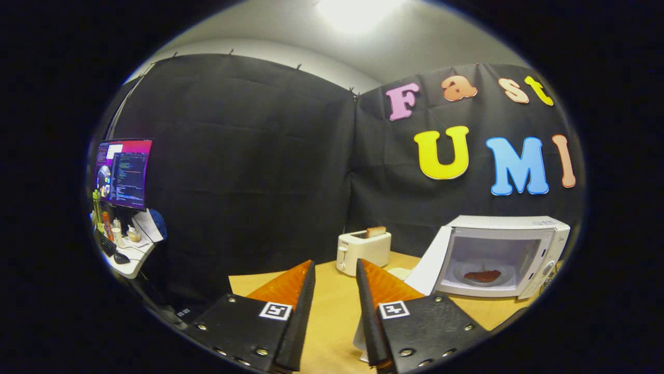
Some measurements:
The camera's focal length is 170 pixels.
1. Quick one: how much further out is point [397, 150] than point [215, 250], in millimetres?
~289 mm.
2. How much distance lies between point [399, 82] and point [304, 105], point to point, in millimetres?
~759 mm.
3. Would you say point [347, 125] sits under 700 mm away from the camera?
No.
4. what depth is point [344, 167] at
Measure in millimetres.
~1121 mm.
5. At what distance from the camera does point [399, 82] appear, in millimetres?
~971 mm.
